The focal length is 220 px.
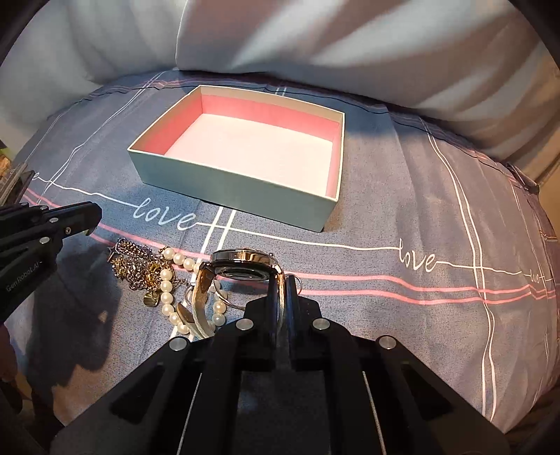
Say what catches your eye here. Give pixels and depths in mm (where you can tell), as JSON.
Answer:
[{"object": "cream watch", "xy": [242, 261], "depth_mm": 108}, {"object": "pearl bracelet", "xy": [168, 287]}]

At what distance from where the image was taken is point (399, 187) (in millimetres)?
228

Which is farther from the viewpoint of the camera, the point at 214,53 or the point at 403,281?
the point at 214,53

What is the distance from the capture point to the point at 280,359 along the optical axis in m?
0.125

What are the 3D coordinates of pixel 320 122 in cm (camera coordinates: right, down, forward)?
(5.1, -13.1, 24.8)

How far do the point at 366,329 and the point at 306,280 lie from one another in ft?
0.203

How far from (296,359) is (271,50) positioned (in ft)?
1.167

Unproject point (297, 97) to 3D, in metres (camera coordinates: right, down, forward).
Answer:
(0.031, -0.220, 0.320)

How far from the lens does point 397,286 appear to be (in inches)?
6.27

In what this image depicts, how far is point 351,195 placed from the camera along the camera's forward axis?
217 millimetres

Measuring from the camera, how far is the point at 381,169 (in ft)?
0.799

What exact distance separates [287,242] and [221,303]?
75 millimetres

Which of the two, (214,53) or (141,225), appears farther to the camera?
(214,53)

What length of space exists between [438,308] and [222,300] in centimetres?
19.6

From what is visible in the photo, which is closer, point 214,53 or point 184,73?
point 214,53

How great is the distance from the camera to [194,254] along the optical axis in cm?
16.9

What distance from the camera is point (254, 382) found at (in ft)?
0.382

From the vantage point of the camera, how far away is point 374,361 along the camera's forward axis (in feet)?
0.191
